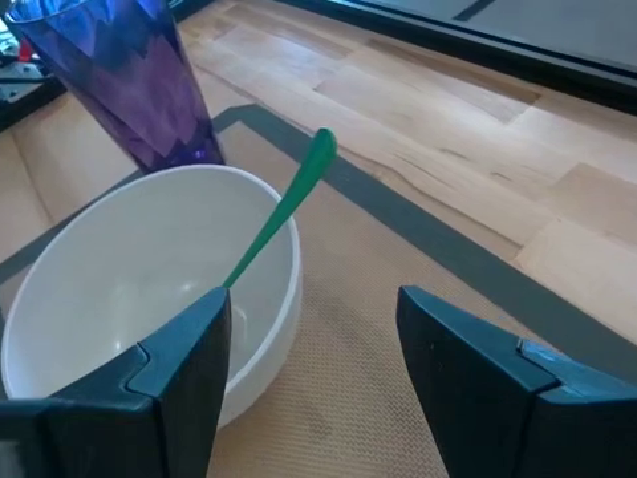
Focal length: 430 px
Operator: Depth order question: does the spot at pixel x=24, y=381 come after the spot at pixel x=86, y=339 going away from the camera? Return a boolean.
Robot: false
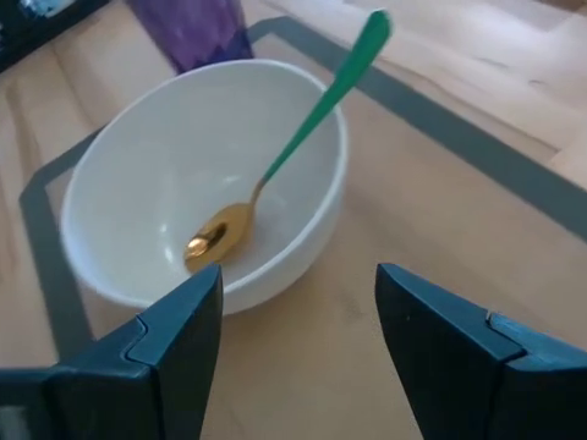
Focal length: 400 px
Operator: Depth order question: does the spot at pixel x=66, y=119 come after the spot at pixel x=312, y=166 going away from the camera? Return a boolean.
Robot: true
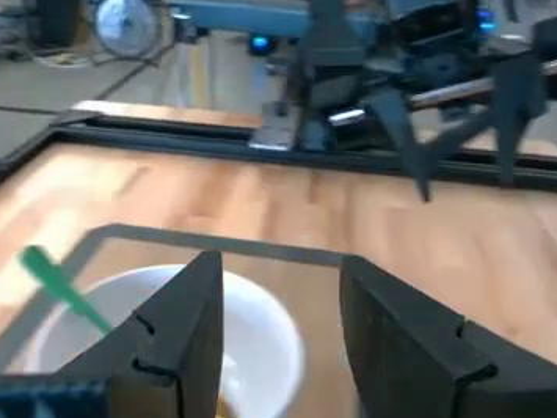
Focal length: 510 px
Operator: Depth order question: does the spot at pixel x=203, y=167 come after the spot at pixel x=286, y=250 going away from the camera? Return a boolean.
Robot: true
